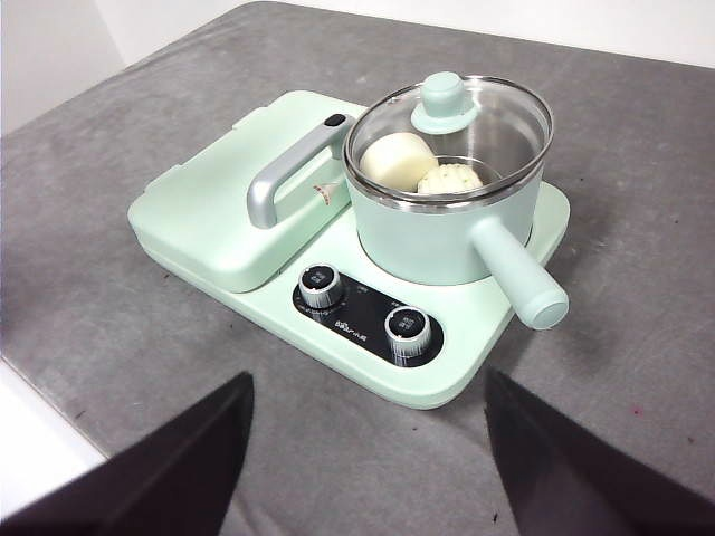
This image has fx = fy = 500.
Query: How far off is the point at [169, 447] from whoever took this picture (cm)? Leave out the unit.
Result: 8.6
Query: Say the depth of the point at [620, 412]. Report lengths in cm. Leave out the unit.
Result: 37.3
Query: Need the closer of the point at [182, 103] and the small steamer located at [447, 229] to the camera.
Result: small steamer located at [447, 229]
Query: Range to the grey felt-like tabletop located at [135, 280] (cm)? Leave out the unit.
Result: 53.3
Query: Say whether the point at [426, 424] sits closer to the lens than the point at [522, 393] does.
Result: No.
Query: What's the camera depth reading for the point at [207, 372] (cm)? Leave out the unit.
Result: 44.3
Query: What's the distance from my viewpoint to the point at [289, 207] (cm)? Leave out the unit.
Result: 43.6
